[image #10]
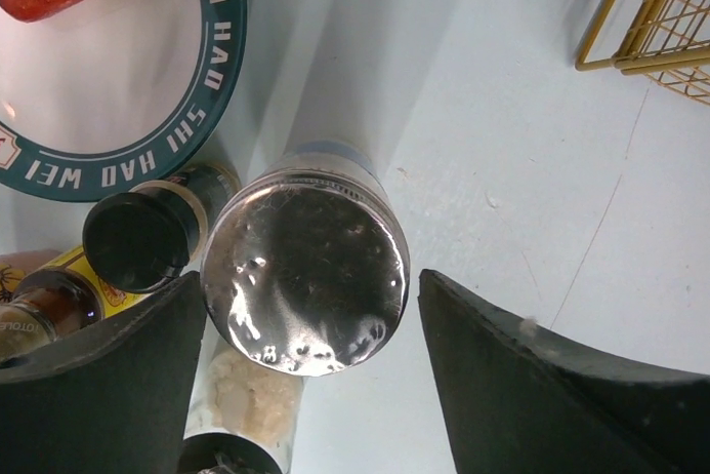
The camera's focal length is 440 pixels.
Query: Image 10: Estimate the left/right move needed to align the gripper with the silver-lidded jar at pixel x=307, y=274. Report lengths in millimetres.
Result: left 1 mm
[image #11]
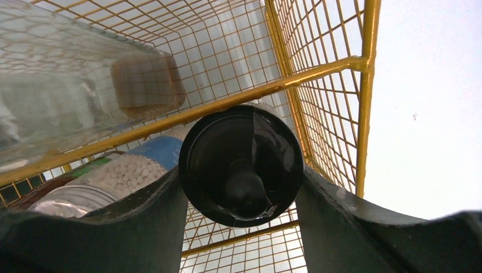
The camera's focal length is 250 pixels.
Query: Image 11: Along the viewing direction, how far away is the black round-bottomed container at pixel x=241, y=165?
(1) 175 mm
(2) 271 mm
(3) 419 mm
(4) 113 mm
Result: (4)
